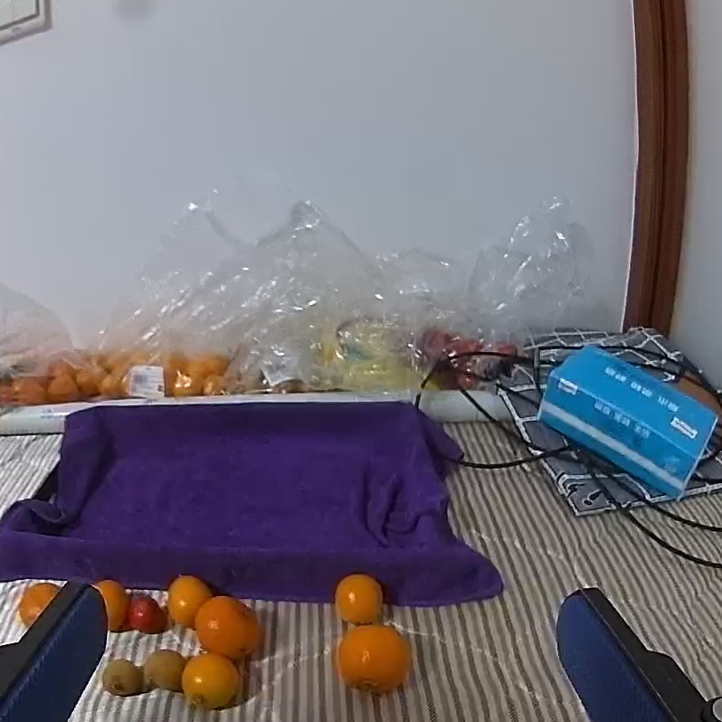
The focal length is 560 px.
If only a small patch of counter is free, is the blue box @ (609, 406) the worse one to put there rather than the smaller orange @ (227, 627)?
yes
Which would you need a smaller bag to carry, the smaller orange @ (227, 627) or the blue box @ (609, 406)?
the smaller orange
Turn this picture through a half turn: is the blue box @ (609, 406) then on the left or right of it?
left
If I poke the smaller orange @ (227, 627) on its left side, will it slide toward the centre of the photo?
yes
